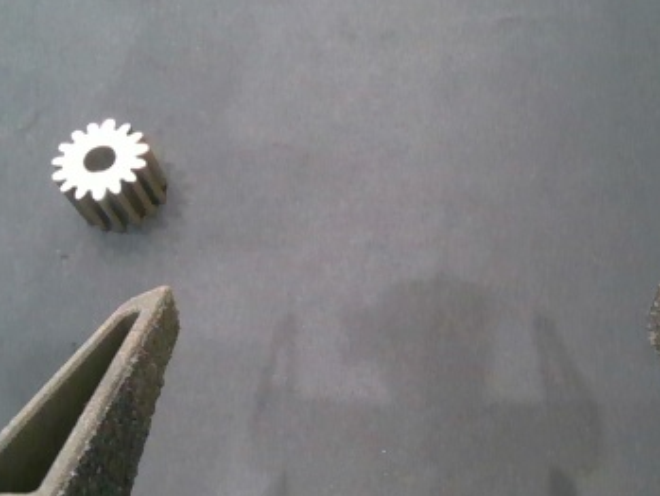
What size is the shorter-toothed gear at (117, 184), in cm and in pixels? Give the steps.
Real size ≈ 4.6 cm
Edge pixels: (79, 131), (143, 220)
Size in pixels = √((143 - 79)² + (220 - 131)²) = 110 px
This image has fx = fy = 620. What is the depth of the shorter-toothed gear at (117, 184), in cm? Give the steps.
Depth = focal length · real size / size in pixels = 620 · 4.6 / 110 = 25.9 cm
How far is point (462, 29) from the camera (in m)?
0.31
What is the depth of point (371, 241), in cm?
26.6
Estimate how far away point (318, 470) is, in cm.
22.9
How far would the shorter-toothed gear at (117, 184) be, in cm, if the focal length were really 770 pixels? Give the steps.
Depth = focal length · real size / size in pixels = 770 · 4.6 / 110 = 32.2 cm
